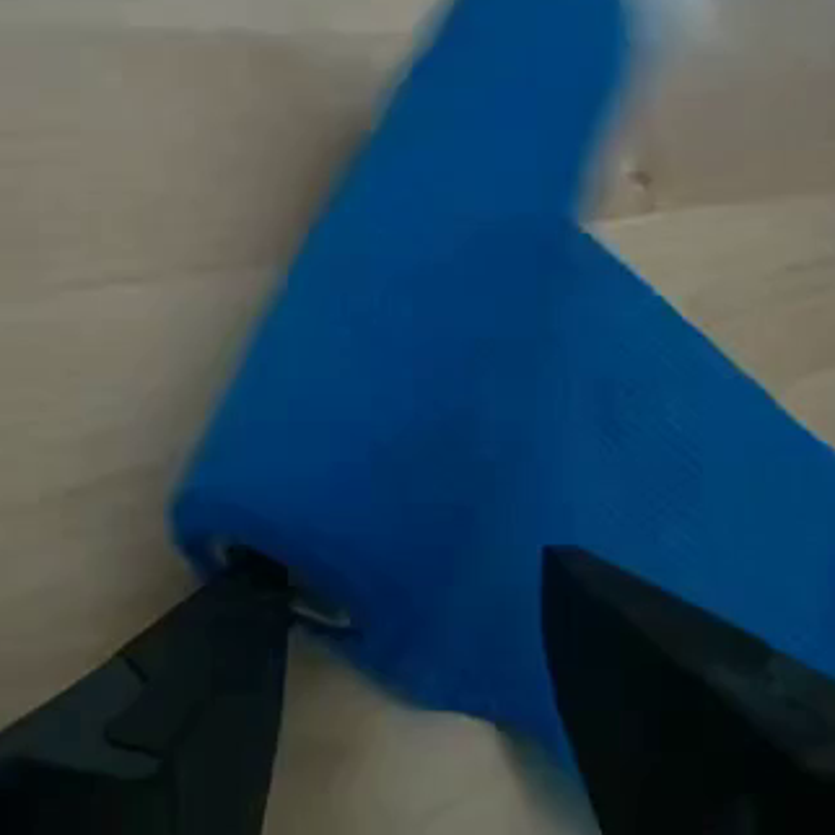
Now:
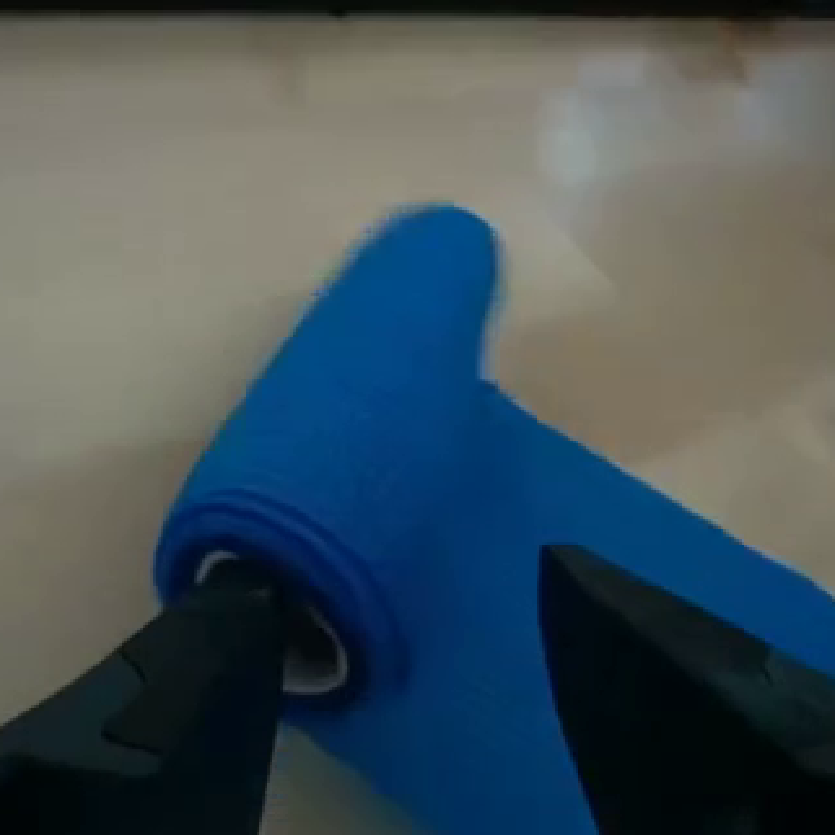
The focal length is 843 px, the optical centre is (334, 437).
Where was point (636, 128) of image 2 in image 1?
out of view
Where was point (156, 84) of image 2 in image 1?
out of view
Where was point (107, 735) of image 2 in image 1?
on the gripper
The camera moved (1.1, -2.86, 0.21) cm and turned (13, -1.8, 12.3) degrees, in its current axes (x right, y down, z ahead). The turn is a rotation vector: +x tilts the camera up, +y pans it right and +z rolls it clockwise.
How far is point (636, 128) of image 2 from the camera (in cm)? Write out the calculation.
Match in image 1: out of view, so can't triangulate
Depth ≈ 32.1 cm
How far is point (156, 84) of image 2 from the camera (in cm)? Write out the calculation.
Match in image 1: out of view, so can't triangulate
Depth ≈ 23.3 cm
